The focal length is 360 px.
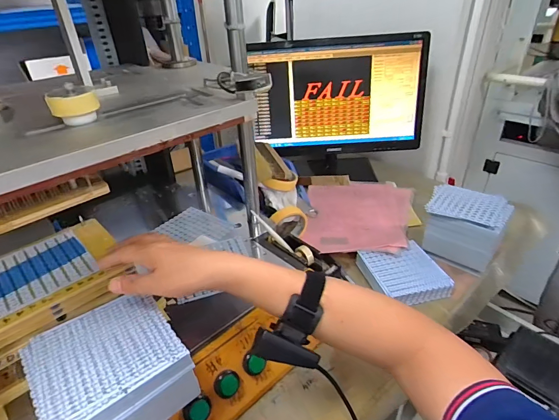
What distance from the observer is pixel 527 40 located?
3.346ft

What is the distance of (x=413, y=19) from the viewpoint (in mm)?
907

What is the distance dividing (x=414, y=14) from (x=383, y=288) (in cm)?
71.4

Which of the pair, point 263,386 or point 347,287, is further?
point 263,386

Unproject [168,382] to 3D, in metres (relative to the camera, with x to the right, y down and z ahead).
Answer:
(-0.107, 0.166, 0.345)

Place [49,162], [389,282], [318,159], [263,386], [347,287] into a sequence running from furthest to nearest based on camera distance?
[318,159], [389,282], [263,386], [347,287], [49,162]

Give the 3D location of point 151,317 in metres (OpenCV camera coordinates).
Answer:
(-0.138, 0.116, 0.389)

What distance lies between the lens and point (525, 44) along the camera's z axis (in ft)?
3.324

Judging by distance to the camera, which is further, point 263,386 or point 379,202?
point 379,202

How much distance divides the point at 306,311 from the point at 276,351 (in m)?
0.059

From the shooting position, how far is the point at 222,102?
44.0 cm

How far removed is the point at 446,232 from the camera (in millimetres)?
645

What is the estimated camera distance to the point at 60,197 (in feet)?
1.250

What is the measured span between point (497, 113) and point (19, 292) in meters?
1.297

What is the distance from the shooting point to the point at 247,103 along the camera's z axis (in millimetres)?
439

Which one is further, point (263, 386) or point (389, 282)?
point (389, 282)

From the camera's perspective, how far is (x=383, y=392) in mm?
479

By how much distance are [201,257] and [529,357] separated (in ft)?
2.069

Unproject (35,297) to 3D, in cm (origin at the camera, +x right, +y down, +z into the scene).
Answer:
(-27.7, 9.9, 40.7)

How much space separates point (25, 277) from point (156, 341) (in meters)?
0.206

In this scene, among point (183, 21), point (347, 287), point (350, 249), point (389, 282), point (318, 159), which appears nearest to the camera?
point (347, 287)

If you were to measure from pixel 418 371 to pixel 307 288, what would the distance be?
13.2 centimetres

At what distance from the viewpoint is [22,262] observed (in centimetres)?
46.2
